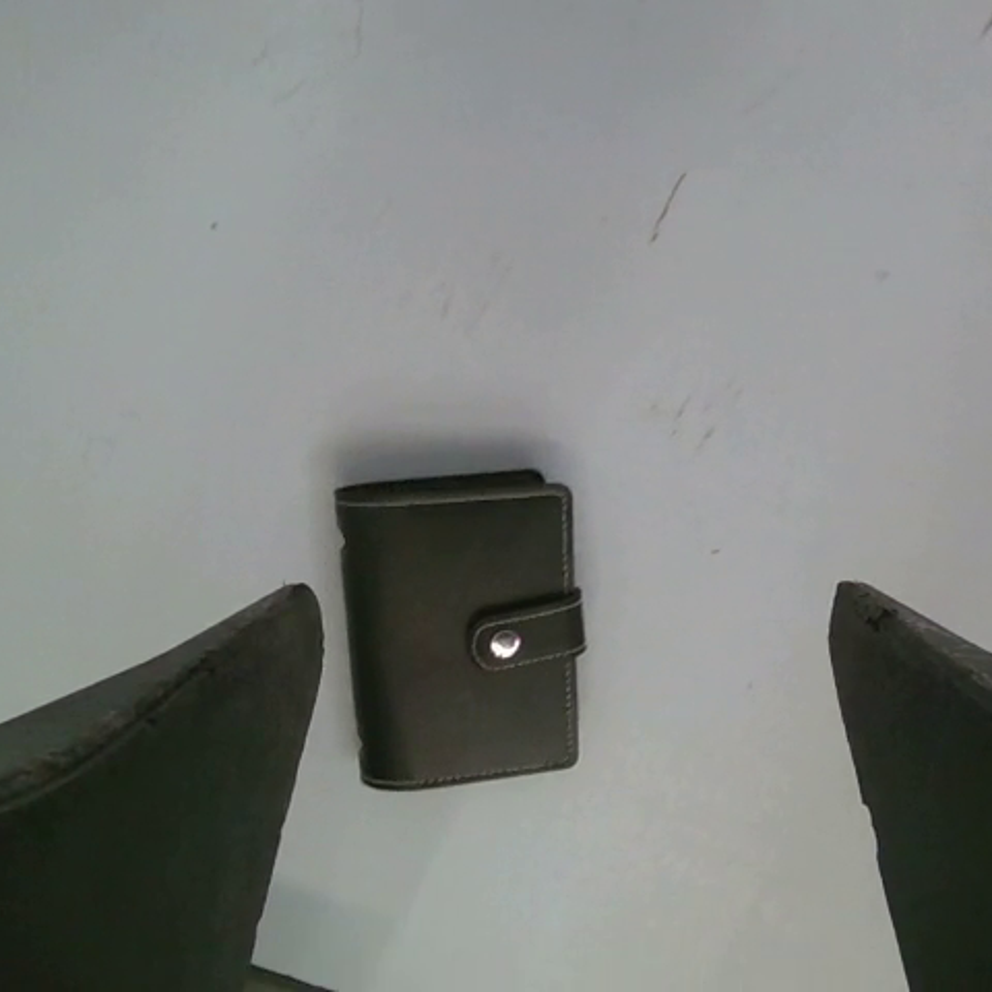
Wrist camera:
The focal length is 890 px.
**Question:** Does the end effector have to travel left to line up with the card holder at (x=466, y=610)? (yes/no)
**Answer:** yes

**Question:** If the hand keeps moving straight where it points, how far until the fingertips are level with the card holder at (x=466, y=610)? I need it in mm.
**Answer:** about 80 millimetres

